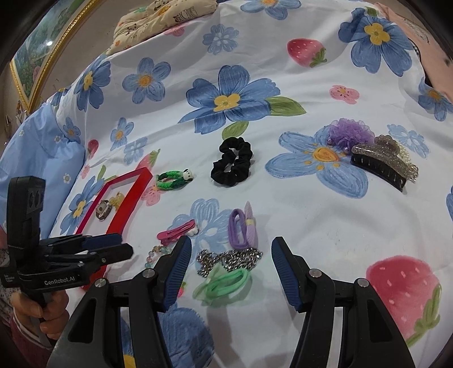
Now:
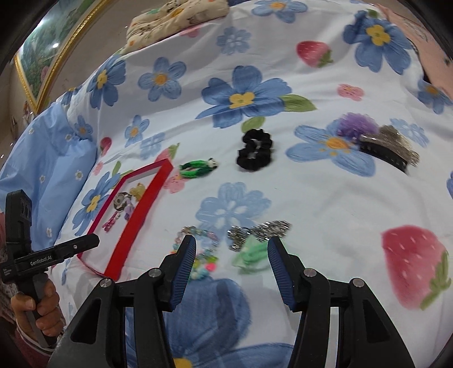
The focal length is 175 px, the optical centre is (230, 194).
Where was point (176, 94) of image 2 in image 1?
[160, 96]
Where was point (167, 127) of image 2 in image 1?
[150, 131]
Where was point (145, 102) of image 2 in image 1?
[130, 104]
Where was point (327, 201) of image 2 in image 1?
[307, 227]
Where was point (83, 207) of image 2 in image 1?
[70, 211]
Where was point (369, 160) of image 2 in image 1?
[361, 176]
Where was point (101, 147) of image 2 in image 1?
[89, 150]
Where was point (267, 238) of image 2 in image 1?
[236, 267]
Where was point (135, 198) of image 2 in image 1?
[115, 208]
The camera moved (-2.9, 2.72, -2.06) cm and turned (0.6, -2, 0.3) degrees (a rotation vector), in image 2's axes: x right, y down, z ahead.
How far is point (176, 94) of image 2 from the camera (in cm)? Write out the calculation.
Match in image 1: (160, 96)
Lens distortion: too large to triangulate
Depth by eye ≈ 49.5 cm
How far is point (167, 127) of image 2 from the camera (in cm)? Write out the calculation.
Match in image 1: (150, 131)
Lens distortion: too large to triangulate
Depth by eye ≈ 51.5 cm
